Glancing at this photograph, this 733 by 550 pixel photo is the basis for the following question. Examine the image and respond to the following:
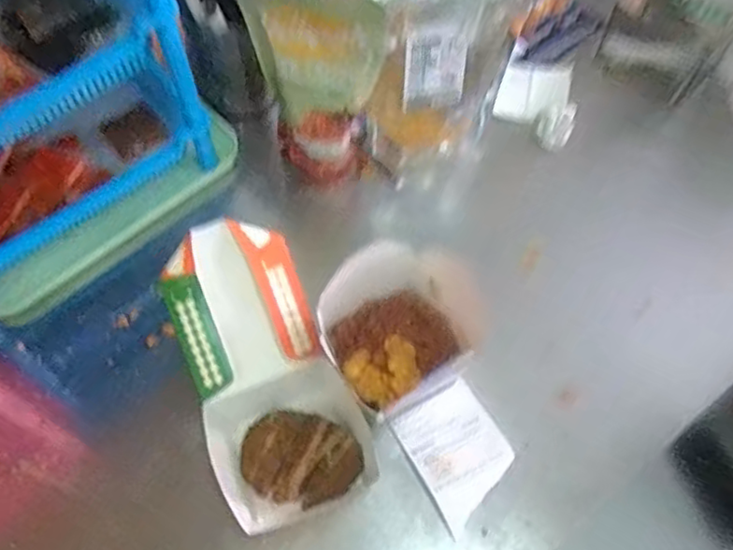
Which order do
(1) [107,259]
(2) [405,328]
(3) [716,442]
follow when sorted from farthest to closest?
(3) [716,442]
(1) [107,259]
(2) [405,328]

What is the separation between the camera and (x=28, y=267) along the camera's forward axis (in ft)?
1.98

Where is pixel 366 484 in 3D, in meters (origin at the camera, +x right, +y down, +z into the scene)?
(-0.001, 0.170, 0.539)

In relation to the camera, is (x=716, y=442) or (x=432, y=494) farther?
(x=716, y=442)

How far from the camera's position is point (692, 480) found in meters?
1.34

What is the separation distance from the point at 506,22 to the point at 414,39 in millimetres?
88

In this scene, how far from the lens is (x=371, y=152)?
0.70 metres

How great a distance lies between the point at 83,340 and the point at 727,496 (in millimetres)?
1259

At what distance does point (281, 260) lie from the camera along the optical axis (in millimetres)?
544

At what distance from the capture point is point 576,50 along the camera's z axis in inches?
30.48

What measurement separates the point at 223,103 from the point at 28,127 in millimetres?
219

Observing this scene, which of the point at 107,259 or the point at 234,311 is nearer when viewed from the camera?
the point at 234,311

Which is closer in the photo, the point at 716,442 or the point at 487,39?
the point at 487,39

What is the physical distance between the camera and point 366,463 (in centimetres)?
54.2

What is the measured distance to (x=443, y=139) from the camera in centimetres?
70.9

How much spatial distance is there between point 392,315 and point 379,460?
0.405 ft

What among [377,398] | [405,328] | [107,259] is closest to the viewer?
[377,398]

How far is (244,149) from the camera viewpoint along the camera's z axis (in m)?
0.76

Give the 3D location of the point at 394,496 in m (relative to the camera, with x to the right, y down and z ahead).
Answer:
(0.022, 0.180, 0.543)

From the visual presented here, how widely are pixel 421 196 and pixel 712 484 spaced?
963 mm

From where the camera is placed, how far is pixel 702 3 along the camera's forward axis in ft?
2.52

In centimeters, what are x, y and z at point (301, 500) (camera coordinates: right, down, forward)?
(-5.2, 18.0, 52.6)

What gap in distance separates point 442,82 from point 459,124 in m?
0.07
